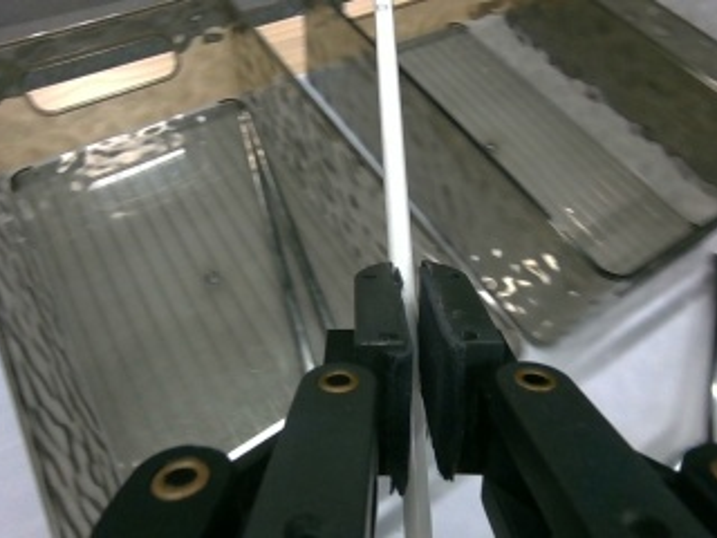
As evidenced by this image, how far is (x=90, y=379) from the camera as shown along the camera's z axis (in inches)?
9.04

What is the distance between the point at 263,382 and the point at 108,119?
7.79 inches

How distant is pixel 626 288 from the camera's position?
0.198 m

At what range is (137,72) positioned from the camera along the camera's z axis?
0.960 feet

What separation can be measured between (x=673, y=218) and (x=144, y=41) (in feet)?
1.120

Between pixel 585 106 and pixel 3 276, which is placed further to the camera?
pixel 585 106

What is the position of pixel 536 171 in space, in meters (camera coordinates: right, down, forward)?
(0.119, -0.065, 0.321)

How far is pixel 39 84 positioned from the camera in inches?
10.62

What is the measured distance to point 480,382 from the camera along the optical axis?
7.6cm

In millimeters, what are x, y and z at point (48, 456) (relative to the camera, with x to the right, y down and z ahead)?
(-94, 57, 148)

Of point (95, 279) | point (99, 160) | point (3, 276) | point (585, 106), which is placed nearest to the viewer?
point (3, 276)

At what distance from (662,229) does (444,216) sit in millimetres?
146

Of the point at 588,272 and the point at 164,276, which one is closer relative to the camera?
the point at 588,272

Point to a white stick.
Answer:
(393, 169)

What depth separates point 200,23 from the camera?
0.937 ft

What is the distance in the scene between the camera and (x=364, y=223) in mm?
243

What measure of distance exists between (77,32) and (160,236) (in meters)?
0.115

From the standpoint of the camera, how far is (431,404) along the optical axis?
8.7 cm
